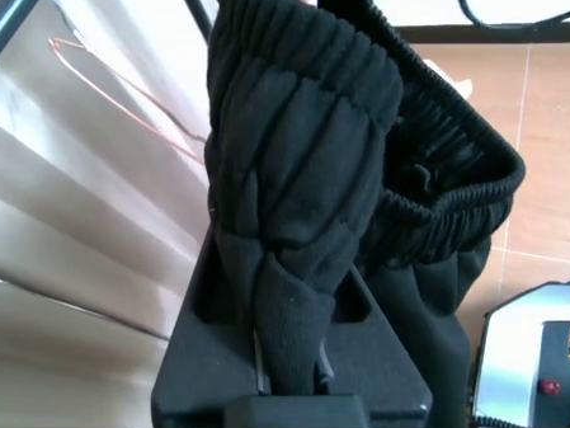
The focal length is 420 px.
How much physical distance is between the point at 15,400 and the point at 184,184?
61.4 centimetres

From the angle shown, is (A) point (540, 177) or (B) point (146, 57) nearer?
(B) point (146, 57)

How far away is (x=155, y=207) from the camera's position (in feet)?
3.442

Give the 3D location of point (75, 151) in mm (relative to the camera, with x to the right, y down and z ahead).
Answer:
(-392, -117, 737)

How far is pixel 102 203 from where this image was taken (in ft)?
2.608

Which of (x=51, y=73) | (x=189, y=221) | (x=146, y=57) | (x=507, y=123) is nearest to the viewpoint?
(x=51, y=73)

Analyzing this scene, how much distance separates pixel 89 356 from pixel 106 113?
520 mm

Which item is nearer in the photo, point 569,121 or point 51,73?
point 51,73

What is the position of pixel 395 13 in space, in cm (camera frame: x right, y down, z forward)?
(42.9, -79.4, 171.0)

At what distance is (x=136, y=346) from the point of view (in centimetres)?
97.8

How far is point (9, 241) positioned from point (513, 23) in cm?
180.5

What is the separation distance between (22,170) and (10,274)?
0.571ft

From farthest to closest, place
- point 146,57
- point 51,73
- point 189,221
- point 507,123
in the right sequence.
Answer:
point 507,123
point 189,221
point 146,57
point 51,73

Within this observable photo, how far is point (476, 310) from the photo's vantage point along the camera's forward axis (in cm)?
128.6

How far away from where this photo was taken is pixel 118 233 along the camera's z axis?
87.2 cm

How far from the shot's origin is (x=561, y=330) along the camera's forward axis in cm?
100.6

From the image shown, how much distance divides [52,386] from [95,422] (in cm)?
15.6

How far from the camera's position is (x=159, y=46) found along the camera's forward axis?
91.3cm

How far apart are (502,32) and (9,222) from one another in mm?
1789

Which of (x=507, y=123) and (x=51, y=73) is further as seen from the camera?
(x=507, y=123)

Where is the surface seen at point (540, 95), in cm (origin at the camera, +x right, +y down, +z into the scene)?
(86.1, -40.3, 153.1)

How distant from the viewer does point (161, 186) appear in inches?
41.08

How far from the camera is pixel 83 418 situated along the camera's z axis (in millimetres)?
820
